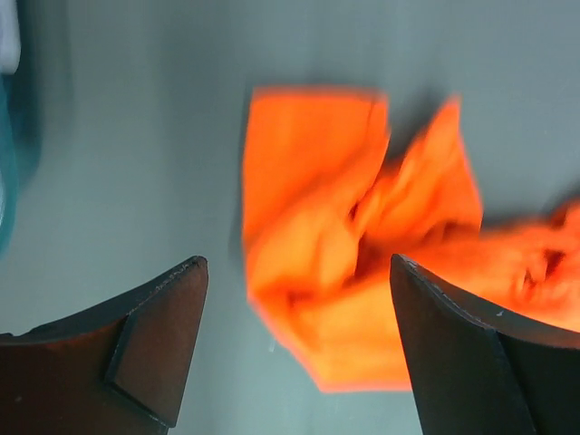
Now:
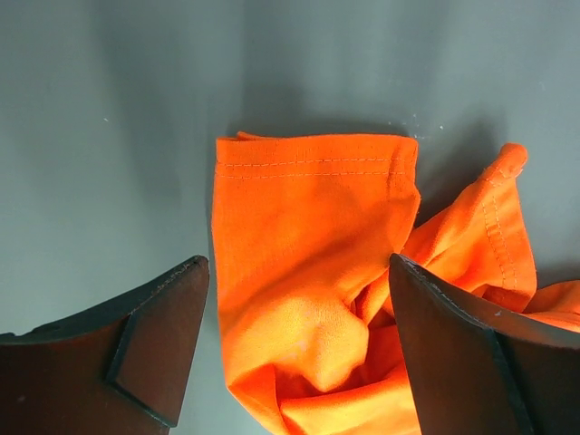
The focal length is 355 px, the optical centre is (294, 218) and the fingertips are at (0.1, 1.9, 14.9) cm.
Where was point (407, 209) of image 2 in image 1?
[379, 149]
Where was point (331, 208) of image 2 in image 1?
[327, 146]
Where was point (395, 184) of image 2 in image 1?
[371, 131]
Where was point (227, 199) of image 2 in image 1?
[255, 144]
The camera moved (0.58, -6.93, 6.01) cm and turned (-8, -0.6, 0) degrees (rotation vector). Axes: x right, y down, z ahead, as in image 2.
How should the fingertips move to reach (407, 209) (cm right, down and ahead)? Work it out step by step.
Same point in image 1: (379, 149)
Lens distortion: small
Without the rotation = (379, 149) rotated by (8, 0.6, 0) degrees = (386, 96)
Shift in y = 96 - 209 = -113 px
Pixels from centre = 96 - 218 = -122 px
Depth = (focal length × move down - pixels from centre × move ahead) / shift = (355 × (-6.93) - (-122) × 6.01) / (-113) = (-2460.15 - (-733.22)) / (-113) = -1726.93 / (-113) = 15.3 cm
Right of the camera = (x - centre x) × depth / focal length = (407 - 294) × 15.3 / 355 = 4.9 cm
Down from the camera = (y - centre y) × depth / focal length = (209 - 218) × 15.3 / 355 = -0.4 cm
From the fingertips = (right, down, depth) - fingertips = (4.9, -0.4, 15.3) - (0.1, 1.9, 14.9) = (4.8, -2.3, 0.4) cm
Between the fingers? no
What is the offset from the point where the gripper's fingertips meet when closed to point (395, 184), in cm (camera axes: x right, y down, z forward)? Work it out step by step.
Same point in image 1: (371, 131)
Lens distortion: small
Without the rotation = (371, 131) rotated by (8, 0.6, 0) degrees = (379, 76)
Shift in y = 76 - 184 = -108 px
Pixels from centre = 76 - 218 = -142 px
Depth = (focal length × move down - pixels from centre × move ahead) / shift = (355 × (-6.93) - (-142) × 6.01) / (-108) = (-2460.15 - (-853.42)) / (-108) = -1606.73 / (-108) = 14.9 cm
Right of the camera = (x - centre x) × depth / focal length = (395 - 294) × 14.9 / 355 = 4.2 cm
Down from the camera = (y - centre y) × depth / focal length = (184 - 218) × 14.9 / 355 = -1.4 cm
From the fingertips = (right, down, depth) - fingertips = (4.2, -1.4, 14.9) - (0.1, 1.9, 14.9) = (4.1, -3.3, 0.0) cm
Between the fingers? no
